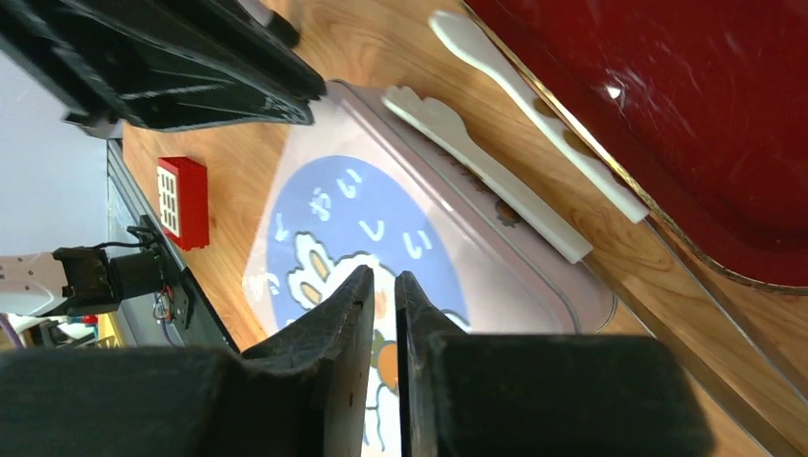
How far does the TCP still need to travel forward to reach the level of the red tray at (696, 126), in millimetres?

around 45 millimetres

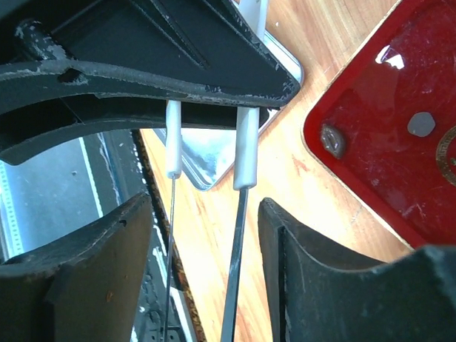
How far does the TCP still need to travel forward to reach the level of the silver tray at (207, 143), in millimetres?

around 179 millimetres

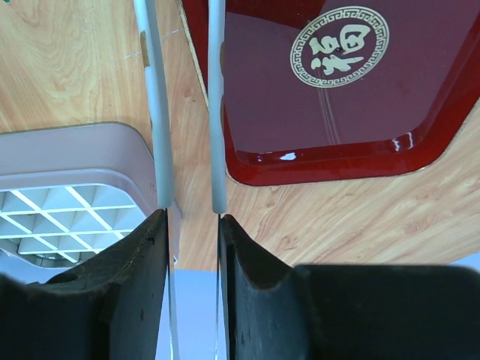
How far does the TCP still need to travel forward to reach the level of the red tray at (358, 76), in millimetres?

around 101 millimetres

